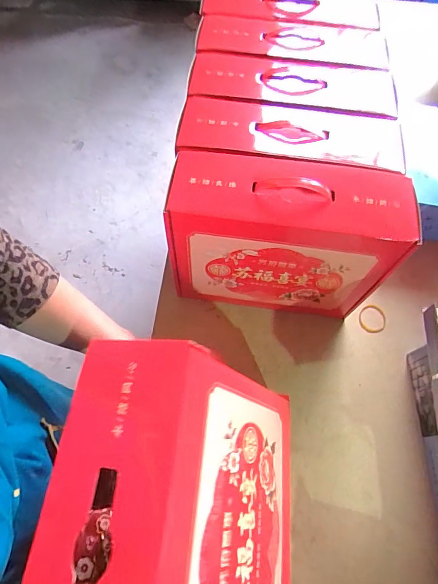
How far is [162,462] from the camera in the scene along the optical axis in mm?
300

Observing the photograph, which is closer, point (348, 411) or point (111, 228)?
point (348, 411)

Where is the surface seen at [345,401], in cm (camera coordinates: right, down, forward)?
(22.9, 19.8, 64.5)

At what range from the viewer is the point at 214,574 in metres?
0.304

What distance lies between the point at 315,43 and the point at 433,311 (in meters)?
0.514

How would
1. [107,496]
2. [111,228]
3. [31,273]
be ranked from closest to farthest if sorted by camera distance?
[31,273], [107,496], [111,228]

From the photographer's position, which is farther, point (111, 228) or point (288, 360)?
point (111, 228)

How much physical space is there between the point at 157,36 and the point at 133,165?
1177mm

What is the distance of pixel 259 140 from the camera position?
1.813 ft

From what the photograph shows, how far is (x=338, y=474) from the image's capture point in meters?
0.591

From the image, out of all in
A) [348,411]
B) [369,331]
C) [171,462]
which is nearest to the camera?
[171,462]

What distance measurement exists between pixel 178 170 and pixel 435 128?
2.356 feet

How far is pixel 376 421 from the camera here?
2.070ft

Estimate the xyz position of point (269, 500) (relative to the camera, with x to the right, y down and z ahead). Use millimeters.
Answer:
(58, 241, 413)

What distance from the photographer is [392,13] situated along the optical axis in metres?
1.129

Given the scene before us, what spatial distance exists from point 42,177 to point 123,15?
1296mm

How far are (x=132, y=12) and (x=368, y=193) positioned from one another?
8.241 ft

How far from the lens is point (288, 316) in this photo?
696 millimetres

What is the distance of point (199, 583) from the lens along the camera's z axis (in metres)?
0.287

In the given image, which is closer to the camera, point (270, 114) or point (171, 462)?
point (171, 462)

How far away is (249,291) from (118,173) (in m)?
1.375

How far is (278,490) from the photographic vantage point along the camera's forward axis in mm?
442

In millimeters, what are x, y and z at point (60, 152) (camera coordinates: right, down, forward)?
(-820, -720, 1827)
